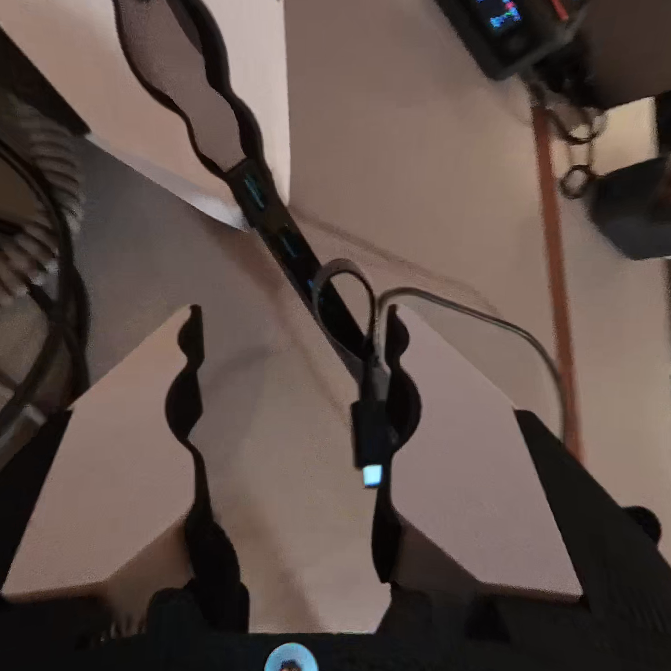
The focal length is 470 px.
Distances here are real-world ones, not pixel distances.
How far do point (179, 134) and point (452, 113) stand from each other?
0.735 ft

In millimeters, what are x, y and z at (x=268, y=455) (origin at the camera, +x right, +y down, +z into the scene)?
(-35, 59, 224)

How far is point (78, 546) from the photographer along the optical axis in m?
0.063

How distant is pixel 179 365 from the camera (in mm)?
102

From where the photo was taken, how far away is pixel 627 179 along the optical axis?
376mm

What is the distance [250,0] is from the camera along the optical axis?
12.4 cm

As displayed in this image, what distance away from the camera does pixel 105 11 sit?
108 millimetres

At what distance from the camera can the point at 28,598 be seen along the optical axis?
0.057m

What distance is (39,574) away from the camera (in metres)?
0.059

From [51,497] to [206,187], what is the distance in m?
0.104

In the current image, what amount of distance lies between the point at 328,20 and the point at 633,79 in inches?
10.80

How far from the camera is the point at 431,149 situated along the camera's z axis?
0.294m

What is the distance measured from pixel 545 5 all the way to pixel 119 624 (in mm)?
339

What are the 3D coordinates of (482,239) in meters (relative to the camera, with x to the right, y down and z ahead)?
(0.093, -0.062, 0.318)

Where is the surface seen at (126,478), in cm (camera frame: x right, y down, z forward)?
(-3.6, 2.4, 7.4)

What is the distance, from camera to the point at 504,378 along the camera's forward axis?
1.075 feet
